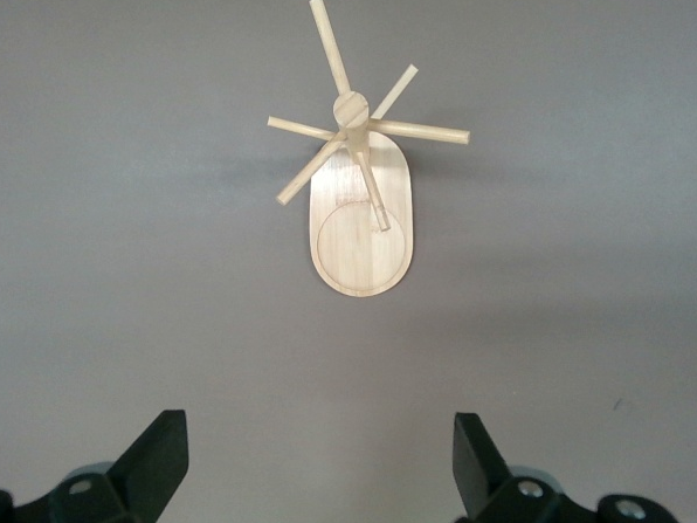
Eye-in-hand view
camera proximity pixel (192, 427) vs pixel (378, 111) = Pixel (378, 111).
depth separation pixel (185, 449) to pixel (684, 117) = 42.8cm.
pixel (470, 181) / pixel (378, 111) distance = 20.7cm.
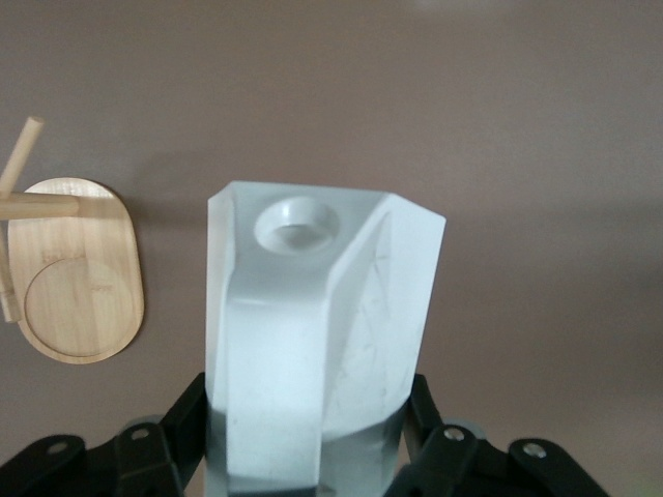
camera proximity pixel (33, 20) vs pixel (595, 278) = Pixel (33, 20).
depth separation pixel (186, 220) to pixel (641, 197) = 10.7cm.
pixel (625, 391) / pixel (641, 197) distance = 30.4cm.
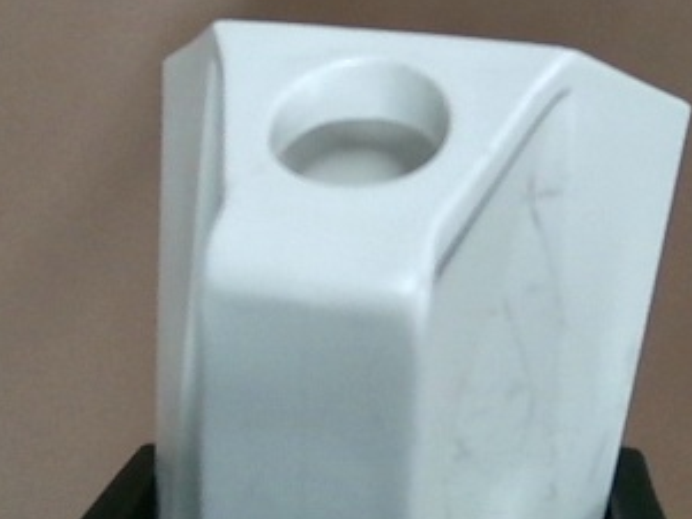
camera proximity pixel (247, 152) vs pixel (486, 5) = Pixel (247, 152).
pixel (527, 104) / pixel (233, 104) distance = 4.1cm.
